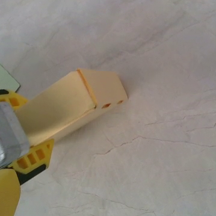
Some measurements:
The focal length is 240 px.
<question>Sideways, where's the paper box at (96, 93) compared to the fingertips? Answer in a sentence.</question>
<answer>Measured sideways from the fingers, the position of the paper box at (96, 93) is 0.037 m left.</answer>
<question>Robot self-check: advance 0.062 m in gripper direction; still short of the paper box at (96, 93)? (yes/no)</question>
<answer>Yes.</answer>
